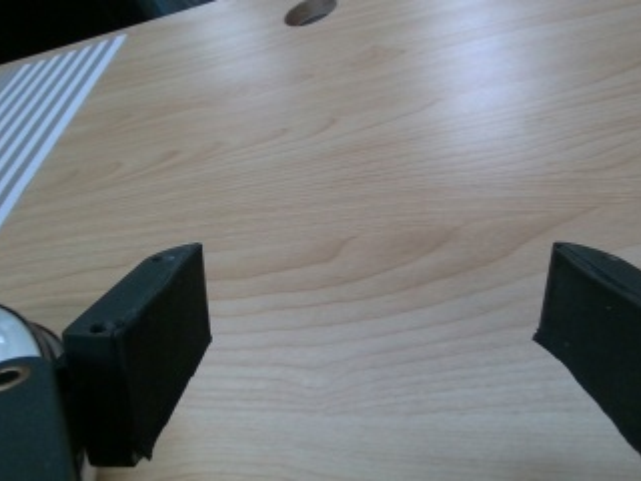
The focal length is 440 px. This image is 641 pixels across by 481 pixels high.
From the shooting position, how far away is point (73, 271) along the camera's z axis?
27.1cm

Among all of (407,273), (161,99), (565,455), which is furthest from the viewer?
(161,99)

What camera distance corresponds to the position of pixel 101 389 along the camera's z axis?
2.56 inches

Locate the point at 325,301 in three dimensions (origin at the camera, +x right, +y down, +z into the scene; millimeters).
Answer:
(3, 28, 202)

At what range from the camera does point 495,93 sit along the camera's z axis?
0.248m

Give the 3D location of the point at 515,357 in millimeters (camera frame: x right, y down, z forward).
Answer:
(74, 45, 162)

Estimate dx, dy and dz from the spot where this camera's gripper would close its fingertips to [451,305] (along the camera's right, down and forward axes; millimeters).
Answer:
(42, 19, 70)

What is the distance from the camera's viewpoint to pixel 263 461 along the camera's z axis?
168mm

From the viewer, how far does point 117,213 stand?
292mm

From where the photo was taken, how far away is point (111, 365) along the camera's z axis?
6.4cm

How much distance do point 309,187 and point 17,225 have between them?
22.7 cm

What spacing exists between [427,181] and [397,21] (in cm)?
16.8

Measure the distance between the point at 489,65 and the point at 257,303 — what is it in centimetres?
20.1

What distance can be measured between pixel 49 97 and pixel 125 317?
1.581ft

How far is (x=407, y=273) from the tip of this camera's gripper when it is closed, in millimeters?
90

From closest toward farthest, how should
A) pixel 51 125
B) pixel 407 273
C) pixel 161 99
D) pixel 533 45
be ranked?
pixel 407 273 < pixel 533 45 < pixel 161 99 < pixel 51 125

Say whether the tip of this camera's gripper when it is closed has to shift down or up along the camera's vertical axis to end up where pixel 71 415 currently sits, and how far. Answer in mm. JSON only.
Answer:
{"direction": "down", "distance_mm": 18}

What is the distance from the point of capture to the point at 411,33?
31.2 centimetres

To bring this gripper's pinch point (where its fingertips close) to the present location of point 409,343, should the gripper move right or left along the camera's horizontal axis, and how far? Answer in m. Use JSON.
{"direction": "right", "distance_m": 0.023}

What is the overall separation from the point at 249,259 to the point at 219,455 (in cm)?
9.5

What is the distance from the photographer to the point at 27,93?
1.564 ft

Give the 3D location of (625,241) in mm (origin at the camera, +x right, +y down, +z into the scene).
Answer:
(127, 0, 174)

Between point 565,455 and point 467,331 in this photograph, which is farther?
point 467,331

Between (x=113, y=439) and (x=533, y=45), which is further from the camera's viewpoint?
(x=533, y=45)

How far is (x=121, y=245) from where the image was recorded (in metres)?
0.271

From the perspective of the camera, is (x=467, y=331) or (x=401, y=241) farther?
(x=401, y=241)
